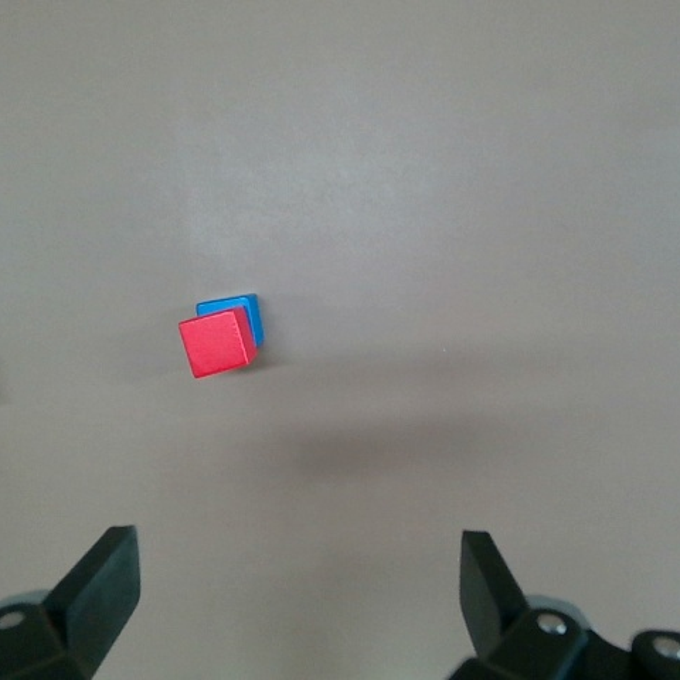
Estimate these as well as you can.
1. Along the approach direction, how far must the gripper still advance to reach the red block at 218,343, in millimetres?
Approx. 297 millimetres.
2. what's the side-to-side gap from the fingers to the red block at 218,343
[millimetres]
Left by 88 millimetres.
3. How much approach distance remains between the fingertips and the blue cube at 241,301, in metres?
Approx. 0.352 metres.
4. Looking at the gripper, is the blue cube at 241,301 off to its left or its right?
Left.
